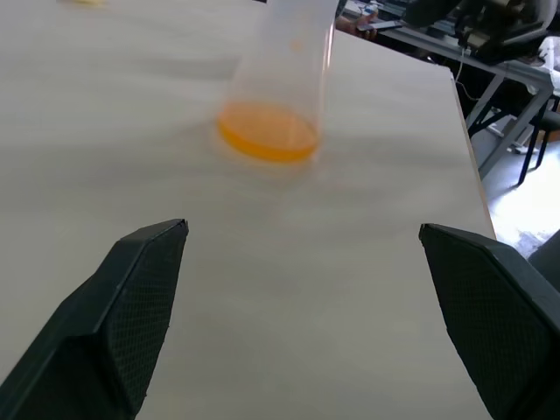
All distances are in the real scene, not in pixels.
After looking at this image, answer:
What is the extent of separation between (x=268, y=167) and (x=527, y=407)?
0.732ft

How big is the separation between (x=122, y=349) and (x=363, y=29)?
108.8 centimetres

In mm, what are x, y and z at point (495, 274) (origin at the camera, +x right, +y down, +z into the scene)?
(43, 13, 68)

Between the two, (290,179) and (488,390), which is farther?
(290,179)

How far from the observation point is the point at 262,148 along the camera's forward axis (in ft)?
0.90

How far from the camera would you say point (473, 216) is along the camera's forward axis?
0.996 feet

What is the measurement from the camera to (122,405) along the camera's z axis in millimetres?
63

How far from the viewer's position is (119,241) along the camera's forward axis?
7.4 centimetres

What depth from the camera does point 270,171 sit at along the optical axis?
0.26m

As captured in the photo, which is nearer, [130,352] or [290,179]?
[130,352]

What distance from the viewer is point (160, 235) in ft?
0.26

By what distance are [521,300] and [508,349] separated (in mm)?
10

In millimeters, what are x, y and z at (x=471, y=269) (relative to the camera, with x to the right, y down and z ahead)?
(43, 13, 76)

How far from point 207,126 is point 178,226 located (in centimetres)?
21.4

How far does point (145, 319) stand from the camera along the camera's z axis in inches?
2.79

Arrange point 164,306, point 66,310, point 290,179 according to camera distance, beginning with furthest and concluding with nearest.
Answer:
point 290,179
point 164,306
point 66,310

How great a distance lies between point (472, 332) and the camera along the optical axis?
0.07 m

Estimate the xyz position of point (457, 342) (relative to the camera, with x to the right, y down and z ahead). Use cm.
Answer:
(4.2, 3.1, 8.0)

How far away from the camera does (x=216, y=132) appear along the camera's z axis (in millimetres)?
286

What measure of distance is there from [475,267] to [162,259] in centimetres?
7.0

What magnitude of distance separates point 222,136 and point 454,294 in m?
0.23

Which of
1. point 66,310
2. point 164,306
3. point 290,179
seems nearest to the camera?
point 66,310

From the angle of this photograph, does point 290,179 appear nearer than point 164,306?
No
